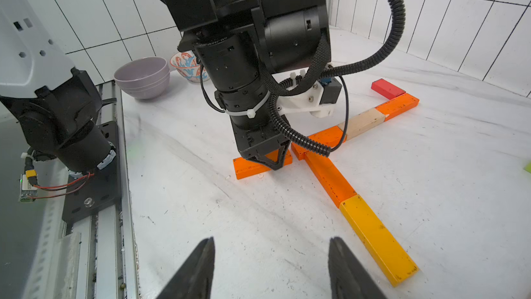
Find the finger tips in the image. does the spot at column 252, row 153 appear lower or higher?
In the image, the spot at column 252, row 153 appears higher than the finger tips.
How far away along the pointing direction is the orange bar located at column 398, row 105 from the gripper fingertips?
32.1 centimetres or so.
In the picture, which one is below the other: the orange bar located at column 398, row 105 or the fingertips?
The fingertips appear below the orange bar located at column 398, row 105 in the picture.
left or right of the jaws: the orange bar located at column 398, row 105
Right, I think.
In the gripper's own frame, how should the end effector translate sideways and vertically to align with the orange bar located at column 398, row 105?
Shift 23.9 centimetres to the right and 6.2 centimetres down.
